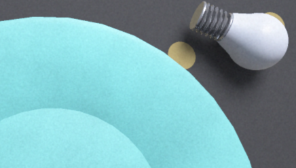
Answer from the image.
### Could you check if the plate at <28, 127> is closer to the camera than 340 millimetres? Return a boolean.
True

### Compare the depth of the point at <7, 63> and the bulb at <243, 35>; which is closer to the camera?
The point at <7, 63>.

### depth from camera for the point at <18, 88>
141 millimetres.

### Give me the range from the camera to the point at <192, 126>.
155 millimetres.

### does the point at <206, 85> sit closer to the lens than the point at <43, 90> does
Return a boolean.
False

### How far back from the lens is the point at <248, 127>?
178 millimetres.

